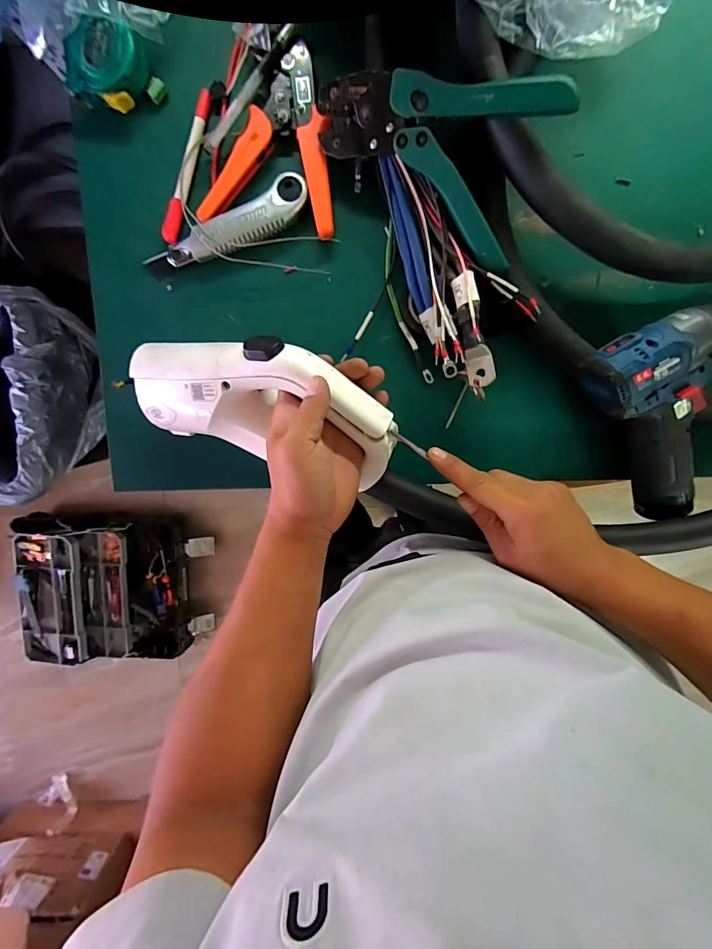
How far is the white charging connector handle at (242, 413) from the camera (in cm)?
34.8
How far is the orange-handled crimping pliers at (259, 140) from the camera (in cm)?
39.6
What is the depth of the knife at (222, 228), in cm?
41.0
